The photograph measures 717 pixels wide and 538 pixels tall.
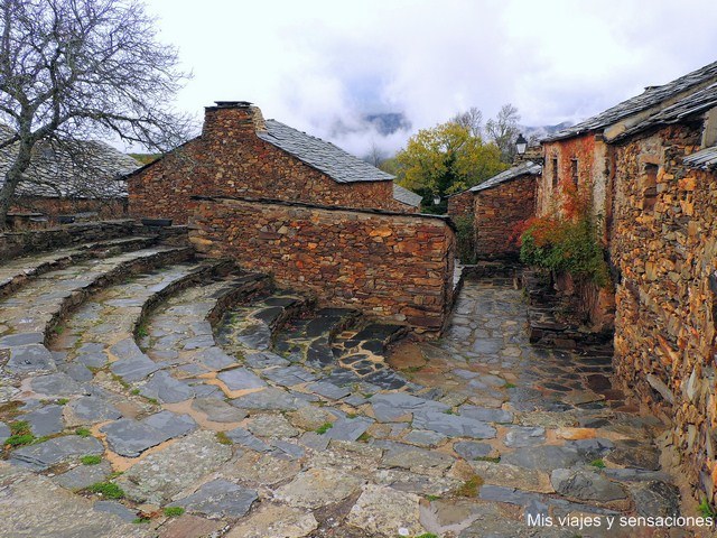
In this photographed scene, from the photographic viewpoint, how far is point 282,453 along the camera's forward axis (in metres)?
3.45

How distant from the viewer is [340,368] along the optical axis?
6477mm

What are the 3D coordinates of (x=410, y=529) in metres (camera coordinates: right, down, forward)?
(0.28, 1.40, 2.58)

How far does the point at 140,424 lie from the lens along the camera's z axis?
360cm

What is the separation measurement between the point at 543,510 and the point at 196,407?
2.83 meters

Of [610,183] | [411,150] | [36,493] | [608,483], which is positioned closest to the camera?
[36,493]

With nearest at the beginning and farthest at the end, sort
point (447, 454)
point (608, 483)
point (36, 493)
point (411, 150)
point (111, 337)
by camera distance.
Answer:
point (36, 493) → point (608, 483) → point (447, 454) → point (111, 337) → point (411, 150)

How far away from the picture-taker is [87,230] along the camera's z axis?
32.9 feet

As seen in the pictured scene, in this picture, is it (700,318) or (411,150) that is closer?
(700,318)

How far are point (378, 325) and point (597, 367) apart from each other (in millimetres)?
3612

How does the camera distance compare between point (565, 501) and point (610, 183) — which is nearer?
point (565, 501)

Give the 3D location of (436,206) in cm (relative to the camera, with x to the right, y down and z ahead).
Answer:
(522, -417, 3222)

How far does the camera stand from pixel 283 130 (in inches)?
661

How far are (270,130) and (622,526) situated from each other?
1407 centimetres

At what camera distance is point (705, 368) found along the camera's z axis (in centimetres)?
306

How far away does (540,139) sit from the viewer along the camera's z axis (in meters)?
13.6

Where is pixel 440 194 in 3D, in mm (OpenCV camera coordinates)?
(5538, -5011, 32344)

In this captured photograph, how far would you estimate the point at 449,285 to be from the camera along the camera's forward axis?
9891 mm

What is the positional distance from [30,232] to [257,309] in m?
4.43

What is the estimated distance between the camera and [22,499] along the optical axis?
2486mm

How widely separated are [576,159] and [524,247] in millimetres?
2742

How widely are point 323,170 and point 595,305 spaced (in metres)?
7.82

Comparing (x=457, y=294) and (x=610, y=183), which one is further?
(x=457, y=294)
